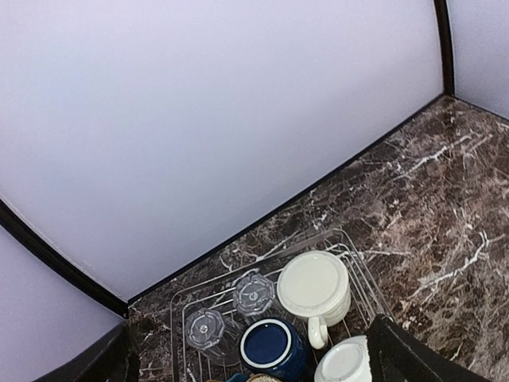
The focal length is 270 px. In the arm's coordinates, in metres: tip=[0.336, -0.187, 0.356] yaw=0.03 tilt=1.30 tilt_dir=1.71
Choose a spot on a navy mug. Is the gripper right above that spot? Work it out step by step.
Navy mug: at (273, 349)
Spot straight below the gripper: below the picture
Gap right in the picture ≈ -0.071 m
Gap up in the picture ≈ 0.066 m
Picture right, in the arm's axes = (cos(yaw), sin(yaw)) = (cos(0.03), sin(0.03)) = (1.000, 0.030)
Picture up, in the arm's axes = (-sin(yaw), cos(yaw)) = (-0.030, 1.000)
Move = gap right × picture right + gap up × picture up = -0.071 × (1.000, 0.030) + 0.066 × (-0.030, 1.000) = (-0.073, 0.064) m
Target = tip + move = (0.336, -0.187) + (-0.073, 0.064) = (0.263, -0.123) m
Distance to move = √((-0.073)² + 0.064²) = 0.097 m
Lined up (within 0.02 m)? 0.097 ≥ 0.02, so no
